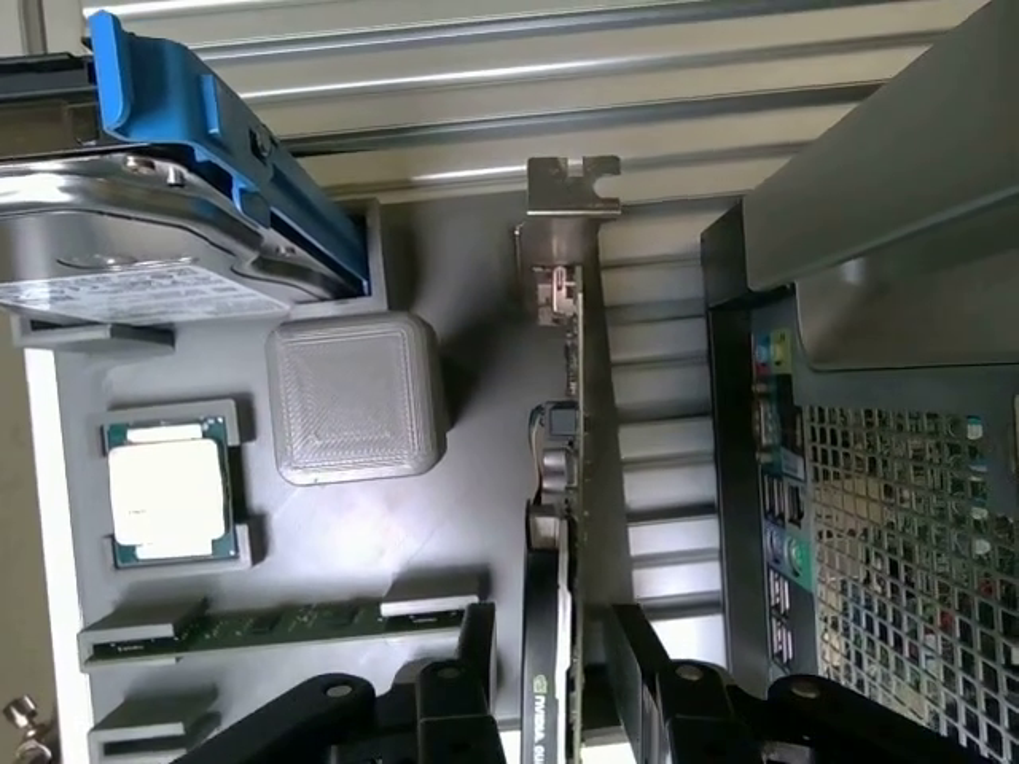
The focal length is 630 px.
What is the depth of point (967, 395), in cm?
12.4
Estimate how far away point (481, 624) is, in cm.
12.2
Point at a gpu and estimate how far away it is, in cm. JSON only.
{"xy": [554, 478], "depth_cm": 16.5}
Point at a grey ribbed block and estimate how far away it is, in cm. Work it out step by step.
Position in the image: (355, 395)
Edges: (350, 316), (365, 479)
Size in pixels = √((365 - 350)² + (479 - 316)²) = 164 px
Physical size ≈ 2.9 cm
Depth = focal length × physical size / size in pixels = 630 × 2.9 / 164 = 11.1 cm
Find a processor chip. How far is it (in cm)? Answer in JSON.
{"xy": [167, 498], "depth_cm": 23.6}
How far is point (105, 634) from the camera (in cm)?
22.4
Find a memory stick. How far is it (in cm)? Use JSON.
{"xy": [239, 629], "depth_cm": 23.3}
